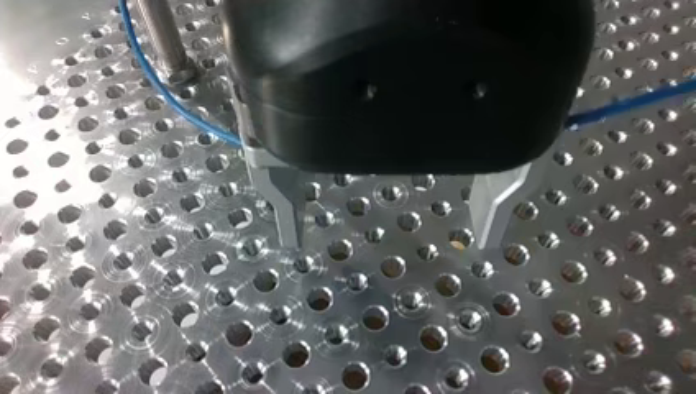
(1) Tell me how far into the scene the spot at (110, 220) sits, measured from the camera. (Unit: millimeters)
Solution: 188 millimeters
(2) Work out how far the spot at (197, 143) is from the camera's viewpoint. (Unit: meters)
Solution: 0.207 meters
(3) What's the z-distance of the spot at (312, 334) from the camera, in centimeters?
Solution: 16.5 centimeters
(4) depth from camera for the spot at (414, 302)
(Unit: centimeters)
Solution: 17.3 centimeters
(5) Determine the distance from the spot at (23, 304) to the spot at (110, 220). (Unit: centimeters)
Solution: 3.9 centimeters
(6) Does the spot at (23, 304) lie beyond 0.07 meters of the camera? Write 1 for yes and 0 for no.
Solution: 1
